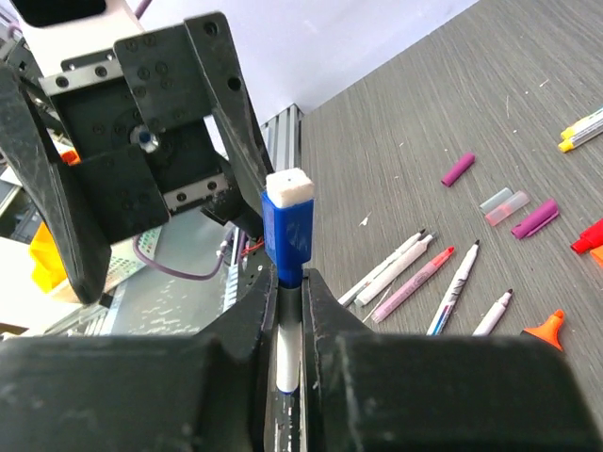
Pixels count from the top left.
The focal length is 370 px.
From the end effector fingertips to the thin white plastic marker barrel at <392, 272> it is 258 mm.
